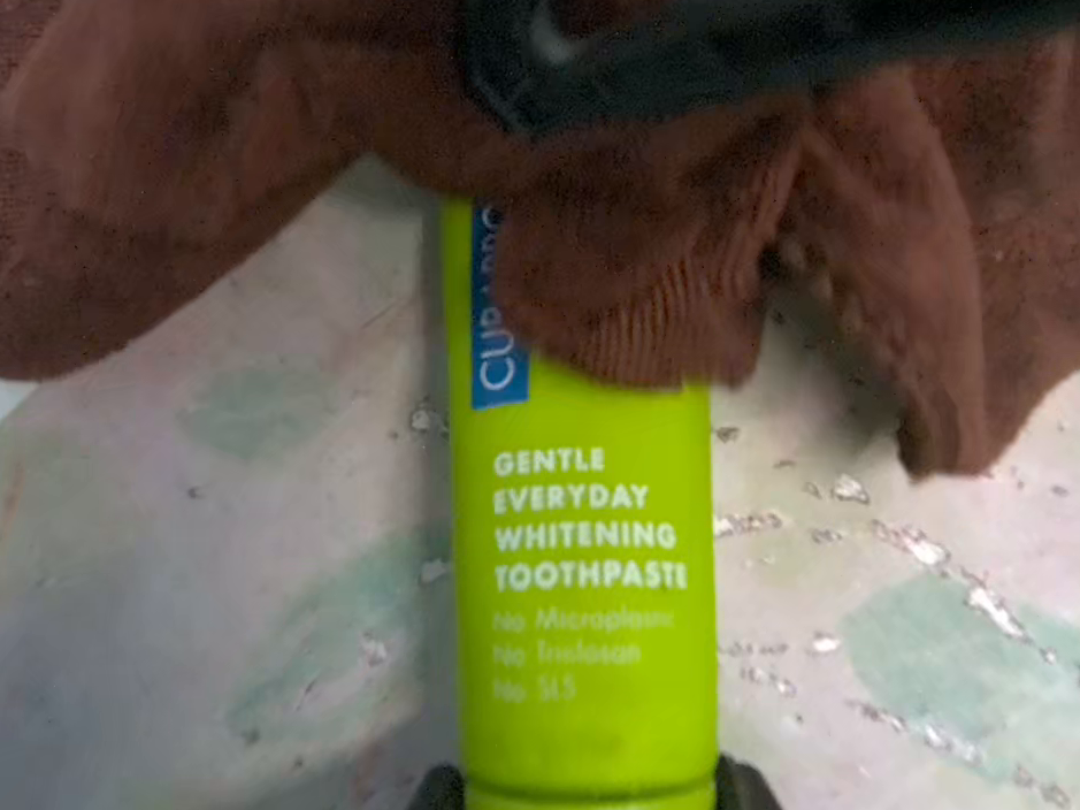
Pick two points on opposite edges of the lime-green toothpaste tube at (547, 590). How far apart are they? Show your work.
True size ≈ 3.0 cm
Opposite edges: (456, 593), (712, 585)
Size in pixels = √((712 − 456)² + (593 − 585)²) = 256 px
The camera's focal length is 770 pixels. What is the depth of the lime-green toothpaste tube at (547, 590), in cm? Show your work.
Distance from the camera = focal length × true size / size in pixels = 770 × 3.0 / 256 = 9.0 cm
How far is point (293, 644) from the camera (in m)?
0.102
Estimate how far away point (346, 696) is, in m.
0.100
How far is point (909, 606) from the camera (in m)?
0.106
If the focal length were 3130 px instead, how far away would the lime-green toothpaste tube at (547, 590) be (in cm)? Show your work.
Distance from the camera = focal length × true size / size in pixels = 3130 × 3.0 / 256 = 36.7 cm
